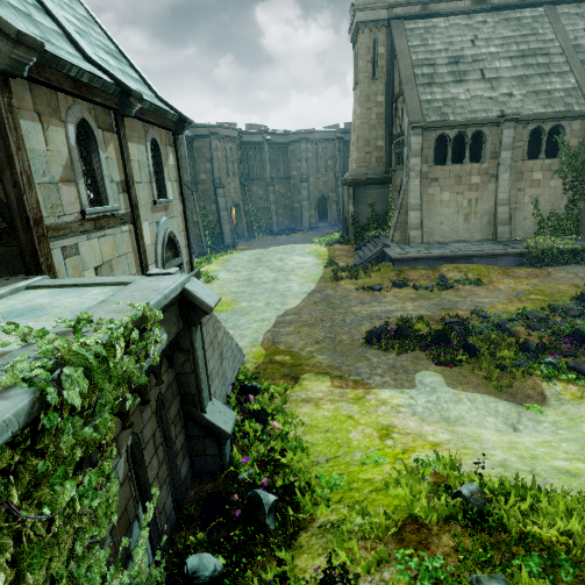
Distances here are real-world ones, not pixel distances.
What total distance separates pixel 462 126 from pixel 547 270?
908 centimetres

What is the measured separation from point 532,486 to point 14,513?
599 centimetres

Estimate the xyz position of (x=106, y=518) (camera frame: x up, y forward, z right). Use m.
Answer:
(-2.45, 3.93, -2.03)

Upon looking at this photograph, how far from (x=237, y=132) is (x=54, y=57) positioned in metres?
30.5

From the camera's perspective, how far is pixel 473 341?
11.4m

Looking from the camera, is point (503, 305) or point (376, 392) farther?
point (503, 305)

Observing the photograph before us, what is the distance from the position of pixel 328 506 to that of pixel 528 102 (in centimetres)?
2428

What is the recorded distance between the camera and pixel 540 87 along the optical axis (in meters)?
21.7

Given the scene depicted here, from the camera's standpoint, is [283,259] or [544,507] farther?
[283,259]

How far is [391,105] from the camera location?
25910mm

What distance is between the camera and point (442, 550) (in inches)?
184

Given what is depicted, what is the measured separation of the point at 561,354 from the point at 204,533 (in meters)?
10.5

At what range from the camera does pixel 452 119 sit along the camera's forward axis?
21264 millimetres

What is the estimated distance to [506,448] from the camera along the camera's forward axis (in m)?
6.90

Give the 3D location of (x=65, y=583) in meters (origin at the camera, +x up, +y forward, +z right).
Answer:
(-2.51, 3.09, -1.96)

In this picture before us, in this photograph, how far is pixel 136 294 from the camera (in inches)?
202

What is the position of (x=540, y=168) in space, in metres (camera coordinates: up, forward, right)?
(7.06, 21.85, 14.00)

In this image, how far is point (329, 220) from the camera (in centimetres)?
4340

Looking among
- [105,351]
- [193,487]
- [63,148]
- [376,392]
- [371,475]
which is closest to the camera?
[105,351]

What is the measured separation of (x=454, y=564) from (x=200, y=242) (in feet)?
92.1

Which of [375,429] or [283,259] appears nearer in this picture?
[375,429]

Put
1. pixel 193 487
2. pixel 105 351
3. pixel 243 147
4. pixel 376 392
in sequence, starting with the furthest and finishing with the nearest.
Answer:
pixel 243 147 → pixel 376 392 → pixel 193 487 → pixel 105 351

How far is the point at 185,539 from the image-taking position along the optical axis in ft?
18.7
